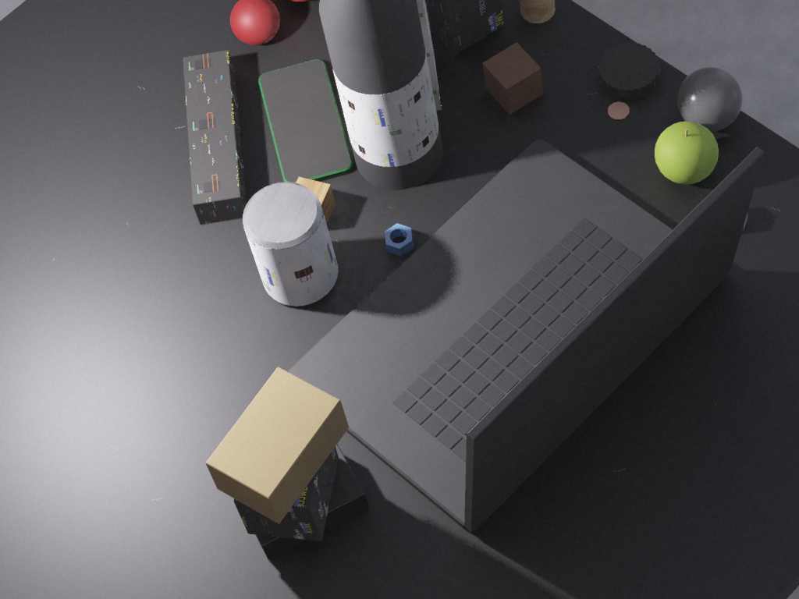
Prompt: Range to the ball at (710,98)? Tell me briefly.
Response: About 189 cm.

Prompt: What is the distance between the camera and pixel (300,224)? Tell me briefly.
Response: The camera is 181 cm from pixel (300,224).

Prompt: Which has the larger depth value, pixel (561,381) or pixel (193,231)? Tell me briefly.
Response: Farther: pixel (193,231)

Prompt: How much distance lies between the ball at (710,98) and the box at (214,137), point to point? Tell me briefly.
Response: 49 cm

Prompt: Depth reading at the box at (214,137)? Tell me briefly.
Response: I'd say 196 cm.

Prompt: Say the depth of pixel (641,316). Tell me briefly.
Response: About 170 cm from the camera.

